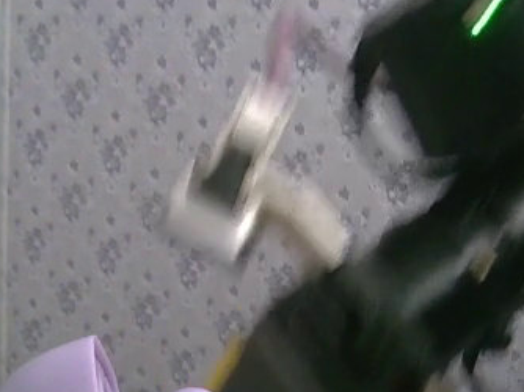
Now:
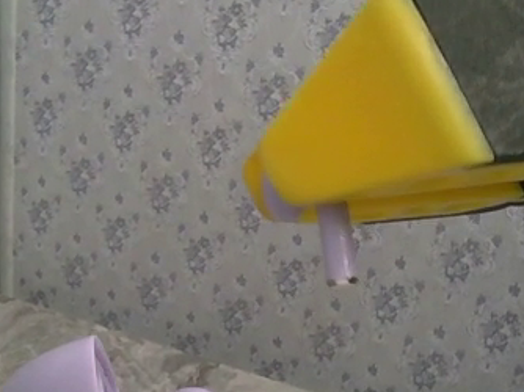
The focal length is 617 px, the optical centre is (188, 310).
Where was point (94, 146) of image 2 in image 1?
[81, 270]
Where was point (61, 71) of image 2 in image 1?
[49, 204]
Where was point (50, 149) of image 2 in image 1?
[41, 273]
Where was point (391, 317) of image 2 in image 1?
out of view
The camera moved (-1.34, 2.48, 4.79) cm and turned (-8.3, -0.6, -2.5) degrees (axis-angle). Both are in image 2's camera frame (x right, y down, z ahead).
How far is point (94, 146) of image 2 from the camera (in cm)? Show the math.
In image 1: (81, 270)
Lens distortion: small
With the camera's turn undone = (81, 270) rotated by (8.3, 0.6, 2.5) degrees = (89, 174)
Disparity in y = 174 − 146 = 28 px
Pixels from centre = 174 − 310 = -136 px
Depth = (focal length × move down − pixels from centre × move ahead) ÷ disparity = (617 × 2.48 − (-136) × 4.79) ÷ 28 = (1530.16 − (-651.44)) ÷ 28 = 2181.6 ÷ 28 = 77.9 cm
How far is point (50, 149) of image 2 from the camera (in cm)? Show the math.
In image 1: (41, 273)
Lens distortion: small
With the camera's turn undone = (41, 273) rotated by (8.3, 0.6, 2.5) degrees = (49, 176)
Disparity in y = 176 − 149 = 27 px
Pixels from centre = 176 − 310 = -134 px
Depth = (focal length × move down − pixels from centre × move ahead) ÷ disparity = (617 × 2.48 − (-134) × 4.79) ÷ 27 = (1530.16 − (-641.86)) ÷ 27 = 2172.02 ÷ 27 = 80.4 cm
